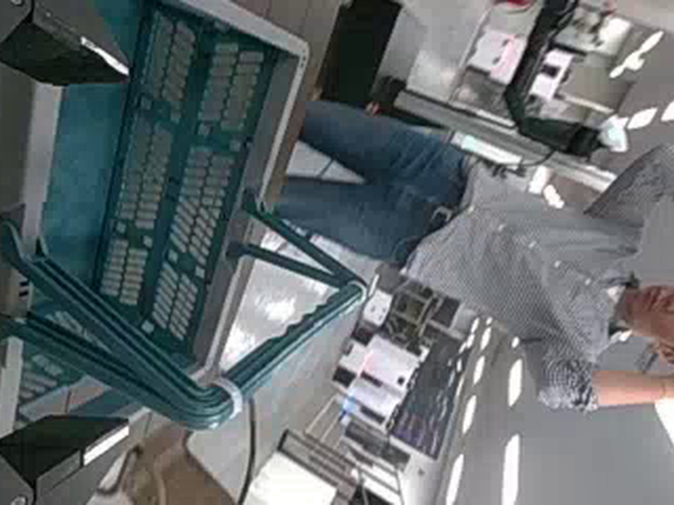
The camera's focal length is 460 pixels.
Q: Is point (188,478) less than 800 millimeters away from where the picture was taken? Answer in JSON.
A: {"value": false}
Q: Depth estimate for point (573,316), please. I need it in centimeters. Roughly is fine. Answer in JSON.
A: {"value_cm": 112}
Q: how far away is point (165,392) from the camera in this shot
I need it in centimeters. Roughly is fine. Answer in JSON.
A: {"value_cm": 18}
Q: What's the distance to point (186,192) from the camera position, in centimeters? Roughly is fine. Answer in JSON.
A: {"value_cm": 40}
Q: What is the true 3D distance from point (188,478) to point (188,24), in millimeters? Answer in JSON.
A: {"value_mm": 1779}
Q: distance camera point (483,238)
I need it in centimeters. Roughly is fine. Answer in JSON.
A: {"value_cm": 118}
